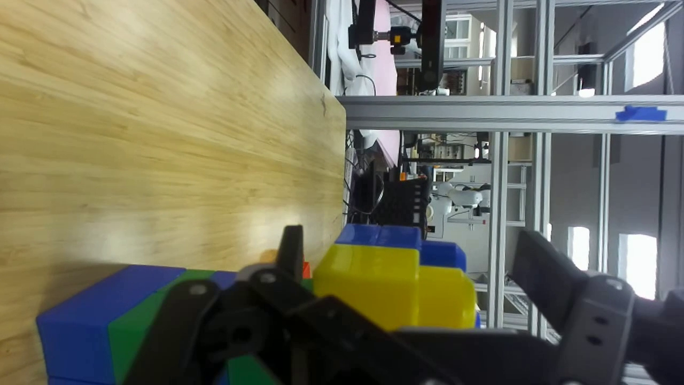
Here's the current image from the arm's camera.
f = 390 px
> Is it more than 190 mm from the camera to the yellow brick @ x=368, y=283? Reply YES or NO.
NO.
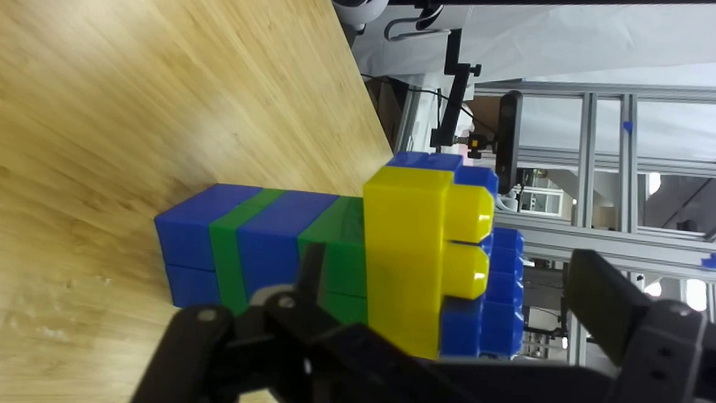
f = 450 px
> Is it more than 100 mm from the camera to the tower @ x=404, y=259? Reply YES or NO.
YES.
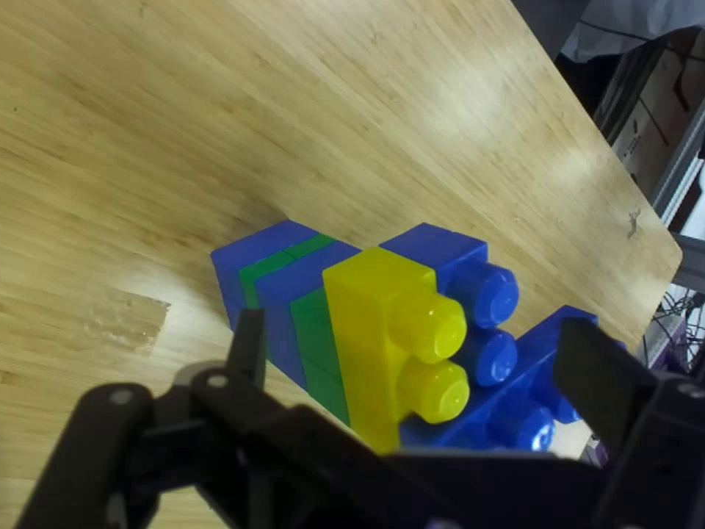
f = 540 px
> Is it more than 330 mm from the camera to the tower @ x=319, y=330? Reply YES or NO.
NO.
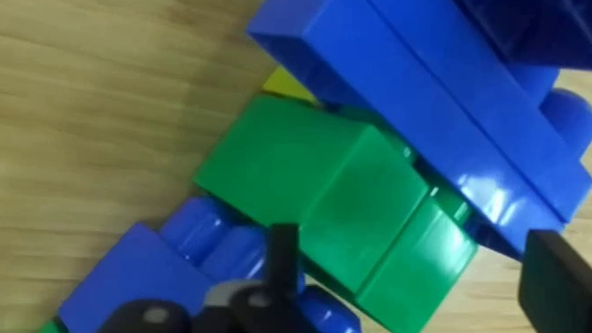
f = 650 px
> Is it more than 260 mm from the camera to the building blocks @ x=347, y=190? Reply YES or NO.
NO.
